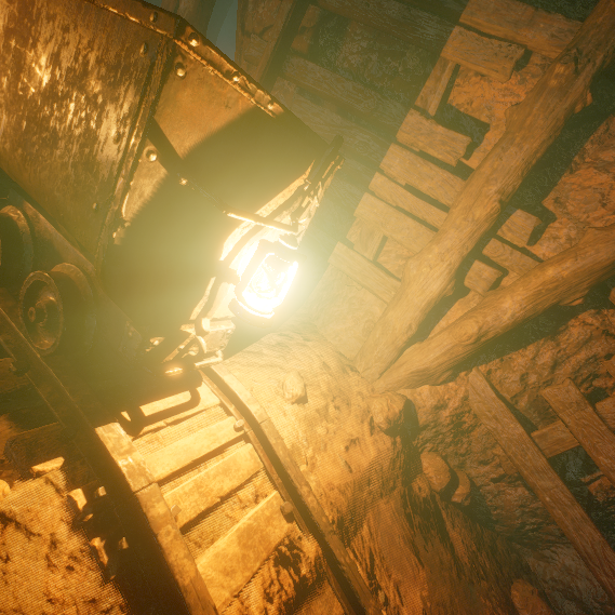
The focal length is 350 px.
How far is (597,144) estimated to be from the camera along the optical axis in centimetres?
285

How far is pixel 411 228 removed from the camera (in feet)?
10.5

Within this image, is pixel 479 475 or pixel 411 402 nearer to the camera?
pixel 411 402

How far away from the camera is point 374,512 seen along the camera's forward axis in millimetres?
2244

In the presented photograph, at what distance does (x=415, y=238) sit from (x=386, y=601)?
2.68 meters

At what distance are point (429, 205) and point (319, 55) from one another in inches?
88.1

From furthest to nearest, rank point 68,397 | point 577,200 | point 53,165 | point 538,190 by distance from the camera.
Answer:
1. point 538,190
2. point 577,200
3. point 68,397
4. point 53,165

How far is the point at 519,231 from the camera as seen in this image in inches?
110

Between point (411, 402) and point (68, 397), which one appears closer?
point (68, 397)

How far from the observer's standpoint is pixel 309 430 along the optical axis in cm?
227

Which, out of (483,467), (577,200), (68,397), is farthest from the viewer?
(483,467)

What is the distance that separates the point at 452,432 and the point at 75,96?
134 inches

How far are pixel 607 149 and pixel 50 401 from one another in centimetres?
414

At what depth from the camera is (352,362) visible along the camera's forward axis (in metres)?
3.31

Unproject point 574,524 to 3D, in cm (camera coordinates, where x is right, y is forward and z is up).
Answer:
(220, 271, -178)

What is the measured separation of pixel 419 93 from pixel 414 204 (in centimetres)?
100

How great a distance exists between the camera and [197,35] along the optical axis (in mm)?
915

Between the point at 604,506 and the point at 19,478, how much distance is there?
173 inches

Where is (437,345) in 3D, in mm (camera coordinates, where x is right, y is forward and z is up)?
(1105, 2874, -321)

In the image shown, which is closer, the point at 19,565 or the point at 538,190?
the point at 19,565

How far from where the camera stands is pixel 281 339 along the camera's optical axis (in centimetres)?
316

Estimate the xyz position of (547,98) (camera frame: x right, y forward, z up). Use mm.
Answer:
(1709, 2415, 1478)

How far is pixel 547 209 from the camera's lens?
2899 mm
